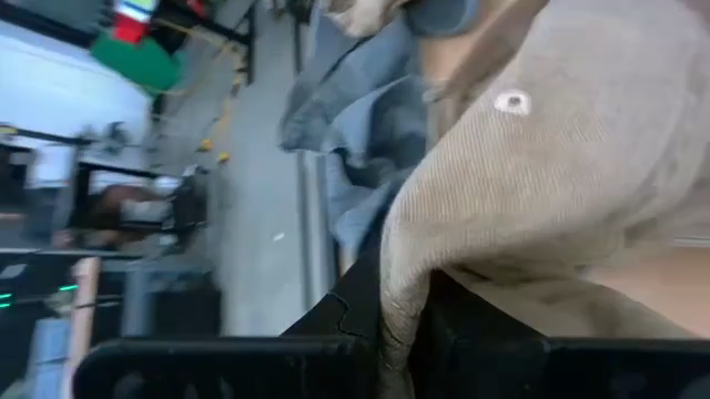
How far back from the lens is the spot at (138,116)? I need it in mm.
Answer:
About 4060mm.
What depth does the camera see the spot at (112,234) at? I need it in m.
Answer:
About 2.834m.
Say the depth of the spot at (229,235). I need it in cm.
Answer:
270.2cm, roughly.
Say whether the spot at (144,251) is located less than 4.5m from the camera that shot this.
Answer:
yep
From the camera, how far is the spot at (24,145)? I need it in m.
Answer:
2.569m or so.
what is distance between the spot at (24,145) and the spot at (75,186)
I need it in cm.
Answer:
Somewhere around 48.2cm.
